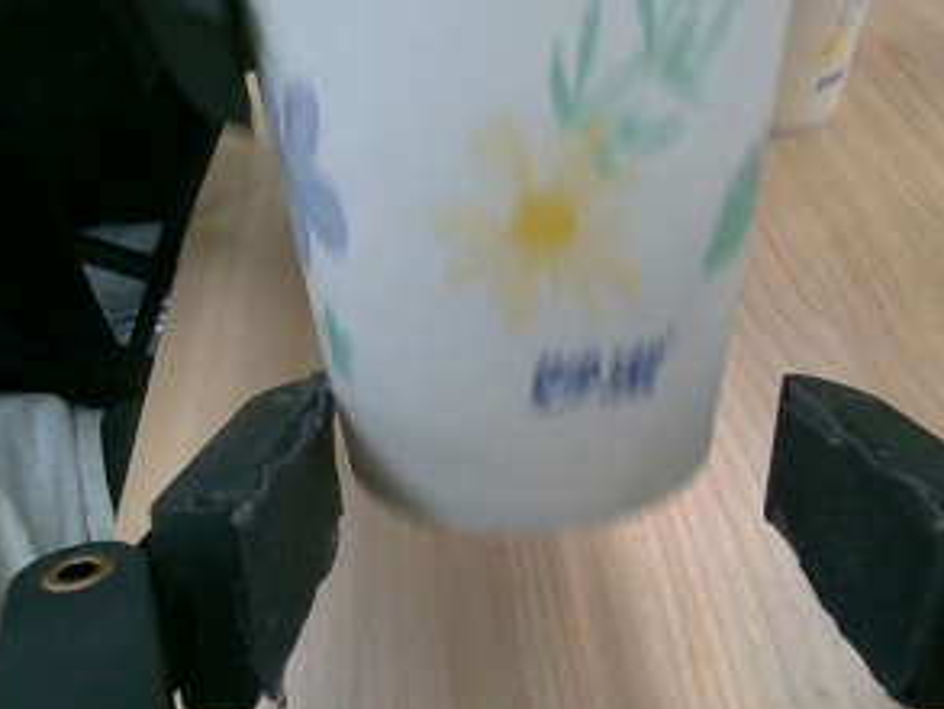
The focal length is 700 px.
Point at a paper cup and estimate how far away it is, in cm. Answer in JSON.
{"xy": [520, 136], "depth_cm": 7.0}
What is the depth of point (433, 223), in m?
0.075
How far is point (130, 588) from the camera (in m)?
0.061
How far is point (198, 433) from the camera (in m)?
0.264
